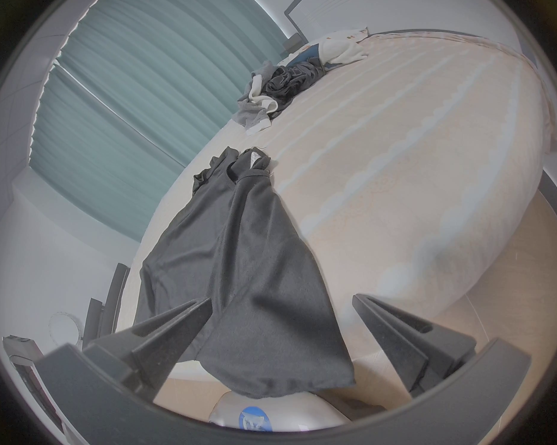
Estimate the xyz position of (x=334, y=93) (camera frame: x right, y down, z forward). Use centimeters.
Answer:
(11.6, -26.7, 25.2)

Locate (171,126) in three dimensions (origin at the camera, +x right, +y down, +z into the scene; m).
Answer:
(-1.067, -0.961, 1.199)

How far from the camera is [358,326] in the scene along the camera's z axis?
0.080 meters

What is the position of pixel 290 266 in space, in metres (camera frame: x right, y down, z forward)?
(0.009, 0.034, 0.118)

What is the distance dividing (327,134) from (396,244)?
0.562 feet

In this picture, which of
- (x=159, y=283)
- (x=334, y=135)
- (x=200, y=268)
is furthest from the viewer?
(x=159, y=283)

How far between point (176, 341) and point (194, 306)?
0.024m

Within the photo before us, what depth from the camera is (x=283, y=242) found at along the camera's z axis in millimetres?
130

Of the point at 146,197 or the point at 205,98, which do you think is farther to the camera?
the point at 146,197

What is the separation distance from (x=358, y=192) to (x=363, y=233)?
0.038m

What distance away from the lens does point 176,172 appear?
1.532 m

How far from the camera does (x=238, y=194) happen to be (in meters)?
0.195

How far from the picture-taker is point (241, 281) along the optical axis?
0.474ft

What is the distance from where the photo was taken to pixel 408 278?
74 mm

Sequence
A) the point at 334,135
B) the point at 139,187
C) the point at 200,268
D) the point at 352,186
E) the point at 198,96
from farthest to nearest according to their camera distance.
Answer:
the point at 139,187
the point at 198,96
the point at 200,268
the point at 334,135
the point at 352,186

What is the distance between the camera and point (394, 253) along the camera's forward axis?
3.31 inches

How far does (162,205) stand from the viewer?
103.7 centimetres

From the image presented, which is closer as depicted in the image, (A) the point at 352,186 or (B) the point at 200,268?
(A) the point at 352,186

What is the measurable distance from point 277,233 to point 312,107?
11.39 inches

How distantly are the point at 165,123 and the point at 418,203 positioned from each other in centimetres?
189.2

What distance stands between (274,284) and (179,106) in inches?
70.54

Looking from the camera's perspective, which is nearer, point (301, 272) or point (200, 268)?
point (301, 272)

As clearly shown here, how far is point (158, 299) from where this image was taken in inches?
10.22
